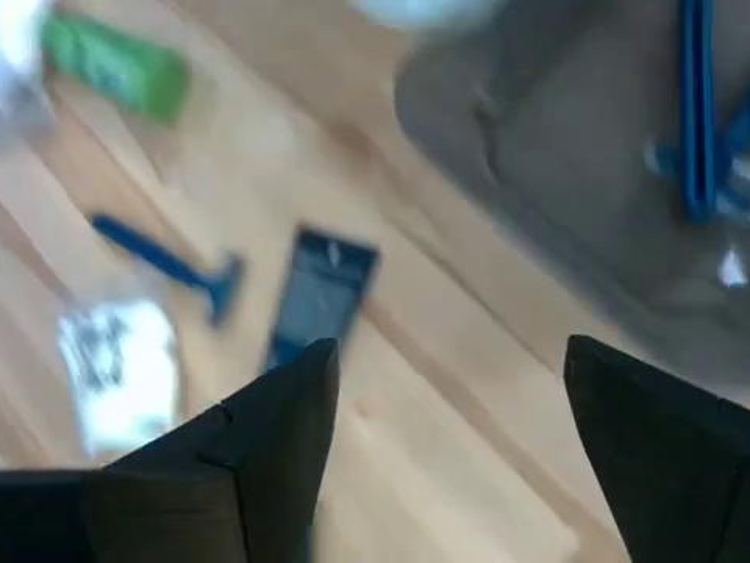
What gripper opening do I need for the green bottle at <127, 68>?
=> I'd put it at 3.4 centimetres.
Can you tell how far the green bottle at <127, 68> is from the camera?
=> That's 27.0 centimetres.
